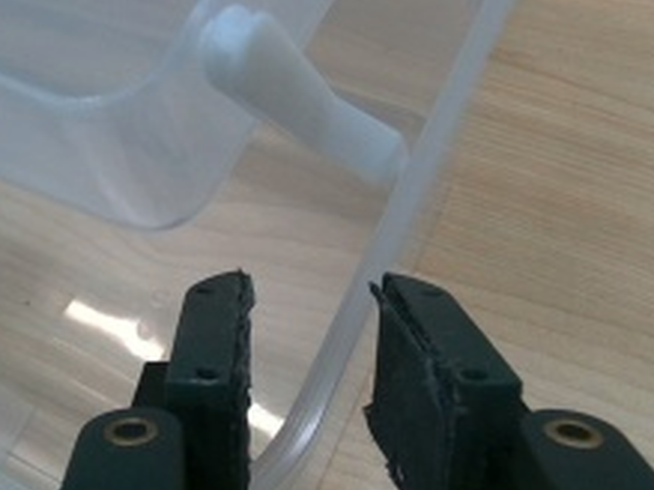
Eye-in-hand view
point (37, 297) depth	222 mm
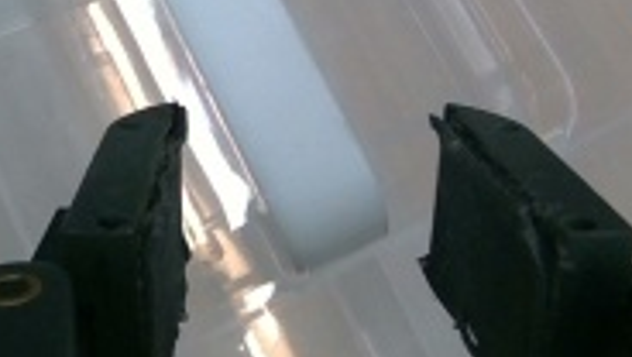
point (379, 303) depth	315 mm
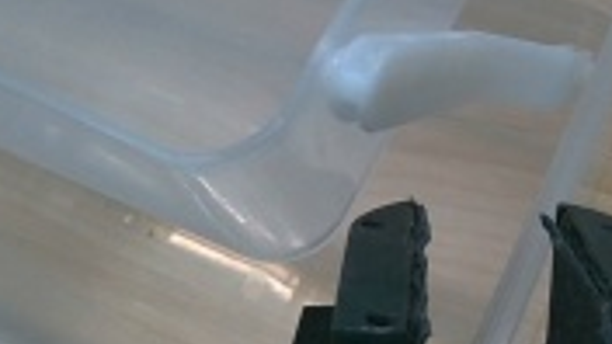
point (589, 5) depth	243 mm
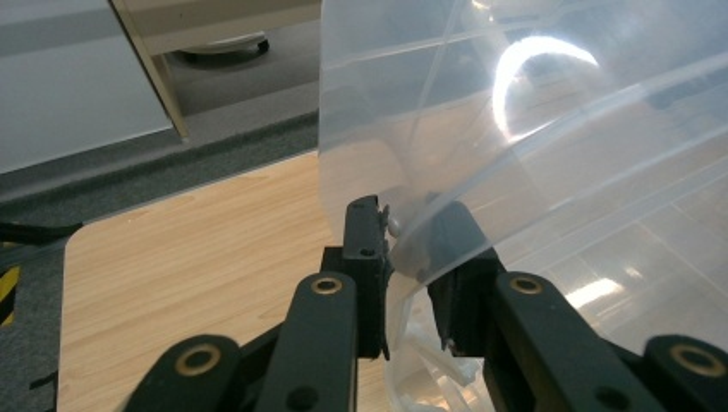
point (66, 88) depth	1098 mm
